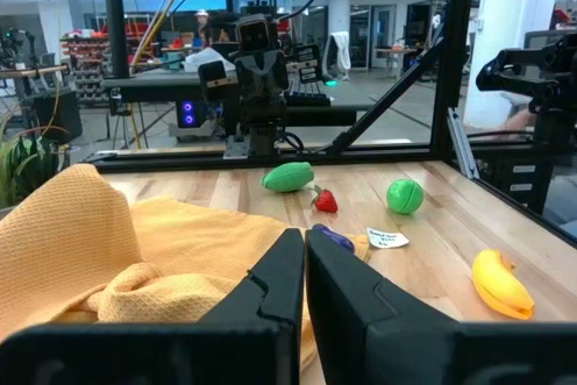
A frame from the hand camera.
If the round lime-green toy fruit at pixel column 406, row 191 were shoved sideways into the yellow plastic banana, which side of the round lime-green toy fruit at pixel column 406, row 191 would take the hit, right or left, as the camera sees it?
right
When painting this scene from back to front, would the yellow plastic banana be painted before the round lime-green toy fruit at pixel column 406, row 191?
no
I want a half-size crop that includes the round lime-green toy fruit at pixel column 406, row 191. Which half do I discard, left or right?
left
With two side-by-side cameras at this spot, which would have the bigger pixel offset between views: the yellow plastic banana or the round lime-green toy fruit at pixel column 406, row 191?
the yellow plastic banana
